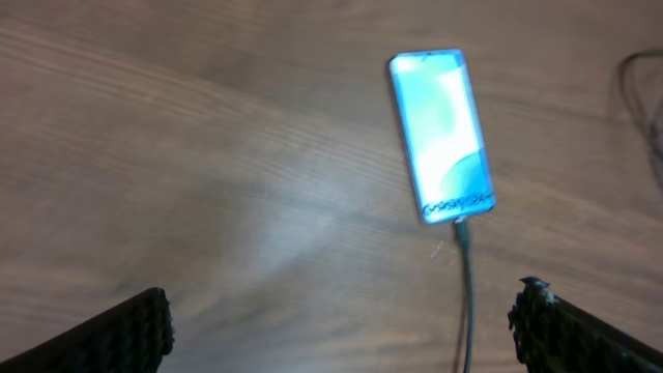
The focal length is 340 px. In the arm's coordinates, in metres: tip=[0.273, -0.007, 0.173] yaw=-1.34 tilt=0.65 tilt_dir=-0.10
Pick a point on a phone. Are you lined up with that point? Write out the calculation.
Phone: pixel (452, 181)
Spot straight below the gripper: (275, 262)
Error right in the image: about 0.156 m
Error up in the image: about 0.072 m
Image right, in the arm's axes = (cos(yaw), sin(yaw)) = (cos(-1.34), sin(-1.34)) = (0.229, -0.973)
Image up, in the arm's axes = (-sin(yaw), cos(yaw)) = (0.973, 0.229)
Move = error right * image right + error up * image up = 0.156 * (0.229, -0.973) + 0.072 * (0.973, 0.229) = (0.106, -0.135) m
Goal = tip + move = (0.273, -0.007) + (0.106, -0.135) = (0.379, -0.142) m
Distance to move = sqrt(0.106^2 + (-0.135)^2) = 0.172 m
Lined up (within 0.02 m)? 0.172 >= 0.02, so no
